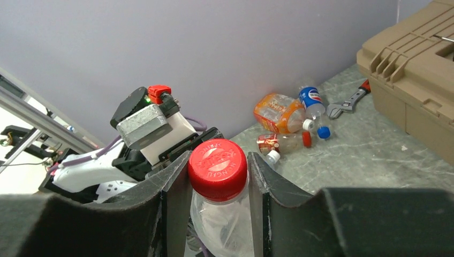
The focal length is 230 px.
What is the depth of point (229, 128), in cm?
80.5
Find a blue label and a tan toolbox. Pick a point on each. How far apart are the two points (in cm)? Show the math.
Blue label: pixel (309, 96), depth ≈ 67.0 cm
Tan toolbox: pixel (404, 57), depth ≈ 39.8 cm
Gap across the image ≈ 8.0 cm
Depth gap = 67.0 − 39.8 = 27.2 cm
Distance = √(gap across the image² + depth gap²) = √(8.0² + 27.2²) = 28.4 cm
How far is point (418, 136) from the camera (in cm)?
49.2
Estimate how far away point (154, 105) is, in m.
0.219
